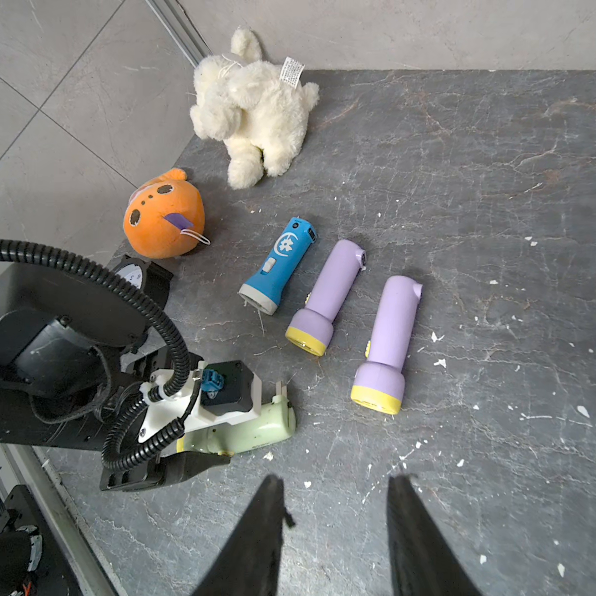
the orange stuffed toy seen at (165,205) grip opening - 0.11 metres
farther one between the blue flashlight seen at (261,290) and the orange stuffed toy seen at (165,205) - The orange stuffed toy
